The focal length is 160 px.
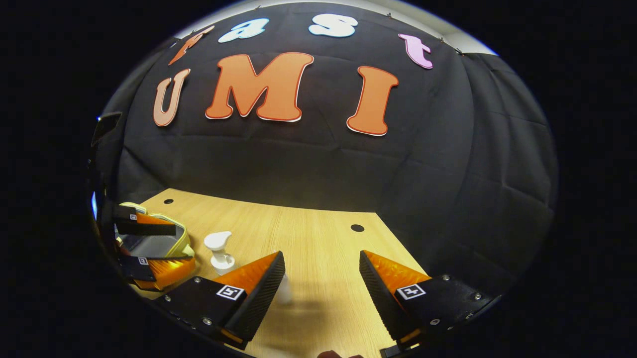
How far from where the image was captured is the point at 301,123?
0.47 m

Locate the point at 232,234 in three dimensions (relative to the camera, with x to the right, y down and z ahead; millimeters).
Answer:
(-253, 137, 438)

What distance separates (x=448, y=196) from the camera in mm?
636

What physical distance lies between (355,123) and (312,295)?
0.56 meters

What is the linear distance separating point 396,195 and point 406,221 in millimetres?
198

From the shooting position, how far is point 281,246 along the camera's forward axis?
44.1cm

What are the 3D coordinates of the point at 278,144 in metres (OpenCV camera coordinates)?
(-0.119, -0.184, 0.500)

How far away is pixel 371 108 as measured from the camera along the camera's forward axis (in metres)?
0.44

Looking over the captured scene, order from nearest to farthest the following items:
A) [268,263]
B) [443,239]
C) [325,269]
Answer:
[268,263] < [325,269] < [443,239]

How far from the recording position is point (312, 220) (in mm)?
598

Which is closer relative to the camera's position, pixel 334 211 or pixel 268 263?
pixel 268 263

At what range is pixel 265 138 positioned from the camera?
0.48m

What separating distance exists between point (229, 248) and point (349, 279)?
330 mm

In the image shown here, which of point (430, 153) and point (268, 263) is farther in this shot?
point (430, 153)

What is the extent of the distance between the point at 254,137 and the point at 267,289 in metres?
0.51

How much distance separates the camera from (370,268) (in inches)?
4.24

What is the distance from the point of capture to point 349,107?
1.451 feet

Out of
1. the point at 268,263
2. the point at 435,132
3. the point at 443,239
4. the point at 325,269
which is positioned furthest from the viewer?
the point at 443,239

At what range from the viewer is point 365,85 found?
1.308 feet

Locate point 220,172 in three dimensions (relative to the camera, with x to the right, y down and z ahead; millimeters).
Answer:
(-361, -96, 544)

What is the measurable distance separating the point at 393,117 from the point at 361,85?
165 millimetres

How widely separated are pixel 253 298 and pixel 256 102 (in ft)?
1.77

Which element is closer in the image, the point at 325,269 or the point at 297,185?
the point at 325,269
